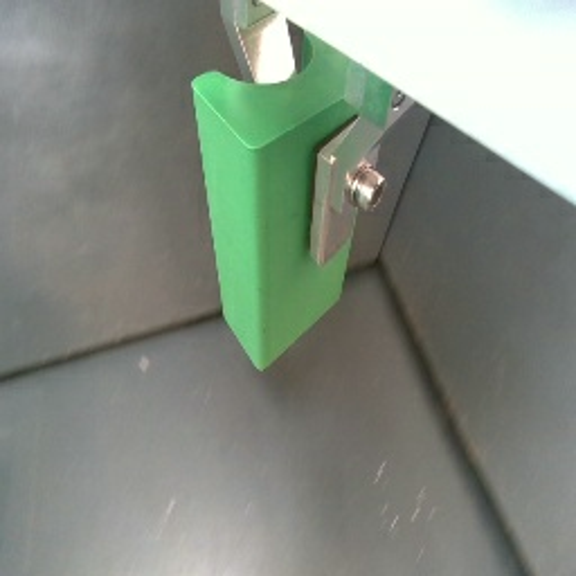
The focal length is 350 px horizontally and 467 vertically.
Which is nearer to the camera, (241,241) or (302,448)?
(241,241)

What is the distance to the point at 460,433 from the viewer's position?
211 millimetres

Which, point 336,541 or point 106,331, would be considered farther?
point 106,331

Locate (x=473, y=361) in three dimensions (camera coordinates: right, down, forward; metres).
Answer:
(0.117, 0.032, 0.213)

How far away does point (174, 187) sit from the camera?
23.4cm

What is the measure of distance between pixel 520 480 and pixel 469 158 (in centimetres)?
15.5

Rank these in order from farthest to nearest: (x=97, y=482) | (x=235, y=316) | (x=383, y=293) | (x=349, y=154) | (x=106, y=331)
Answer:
1. (x=383, y=293)
2. (x=106, y=331)
3. (x=97, y=482)
4. (x=235, y=316)
5. (x=349, y=154)

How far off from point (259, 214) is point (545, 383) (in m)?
0.169

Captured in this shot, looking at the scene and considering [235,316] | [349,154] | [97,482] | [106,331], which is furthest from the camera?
[106,331]

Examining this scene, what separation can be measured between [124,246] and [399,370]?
195 mm

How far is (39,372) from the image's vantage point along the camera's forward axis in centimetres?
23.7

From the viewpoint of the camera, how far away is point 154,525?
19.5 cm

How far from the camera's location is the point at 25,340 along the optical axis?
22.8cm

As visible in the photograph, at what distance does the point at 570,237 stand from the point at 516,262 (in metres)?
0.027

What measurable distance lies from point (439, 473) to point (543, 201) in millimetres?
135

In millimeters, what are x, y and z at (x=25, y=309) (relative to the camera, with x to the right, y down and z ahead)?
(-165, 9, 225)

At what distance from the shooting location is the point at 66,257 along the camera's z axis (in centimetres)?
22.6

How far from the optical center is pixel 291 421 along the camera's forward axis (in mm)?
223

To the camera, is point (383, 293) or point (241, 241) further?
point (383, 293)

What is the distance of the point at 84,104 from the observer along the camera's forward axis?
8.53 inches

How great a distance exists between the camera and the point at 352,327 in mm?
256

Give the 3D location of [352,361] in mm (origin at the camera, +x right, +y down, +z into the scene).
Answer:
(49, 37, 244)

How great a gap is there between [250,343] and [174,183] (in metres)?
0.107
